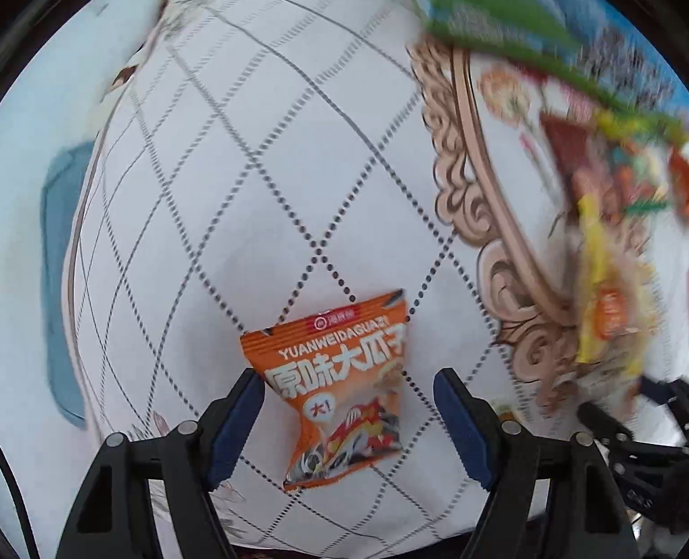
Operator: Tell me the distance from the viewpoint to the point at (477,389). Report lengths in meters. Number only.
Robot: 0.133
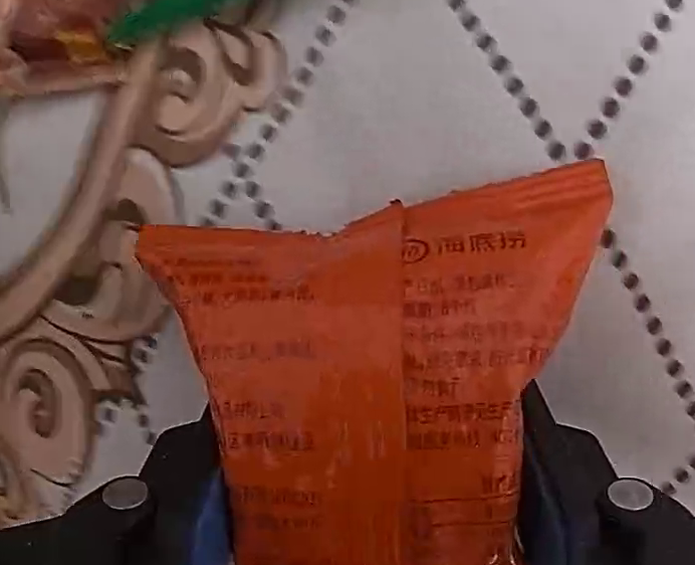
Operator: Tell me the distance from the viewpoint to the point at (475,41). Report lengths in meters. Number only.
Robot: 0.119
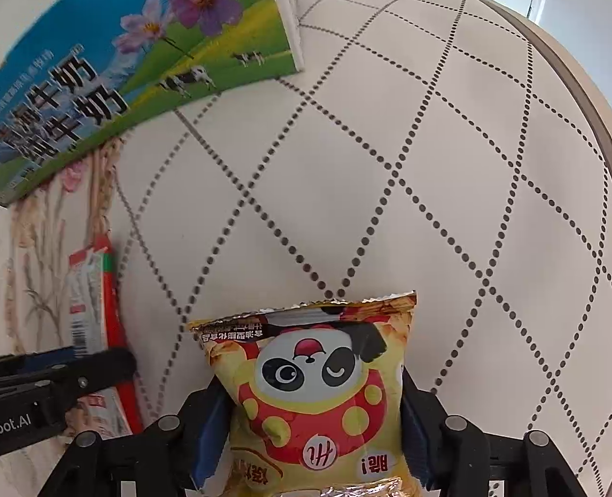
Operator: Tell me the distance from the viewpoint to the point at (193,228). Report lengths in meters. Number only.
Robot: 0.142
